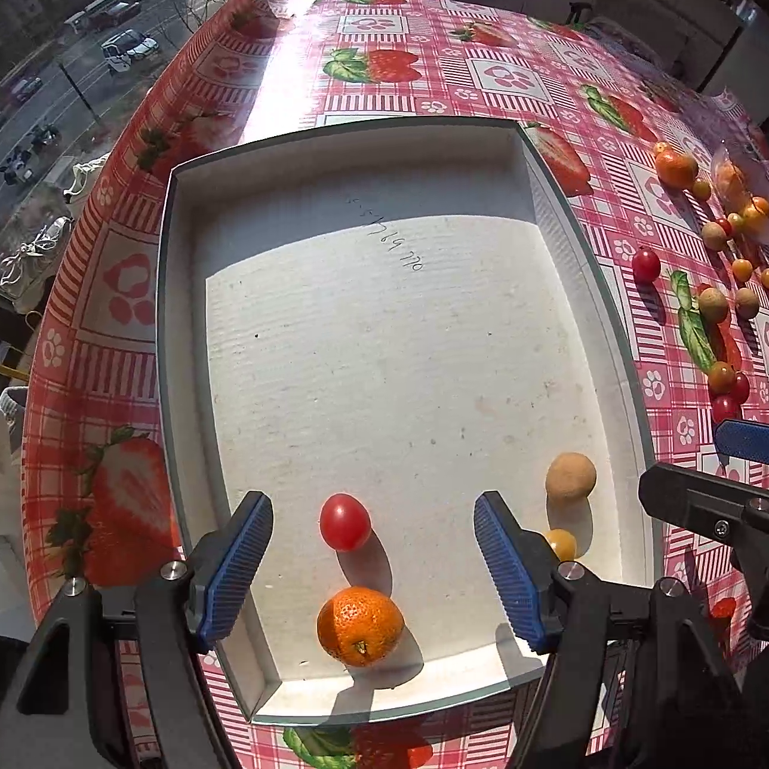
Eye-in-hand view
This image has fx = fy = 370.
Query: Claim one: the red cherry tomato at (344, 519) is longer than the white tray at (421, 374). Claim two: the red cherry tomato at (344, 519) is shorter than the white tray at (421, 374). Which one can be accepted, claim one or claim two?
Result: Claim two
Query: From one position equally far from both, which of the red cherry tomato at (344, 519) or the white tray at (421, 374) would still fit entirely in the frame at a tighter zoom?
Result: The red cherry tomato
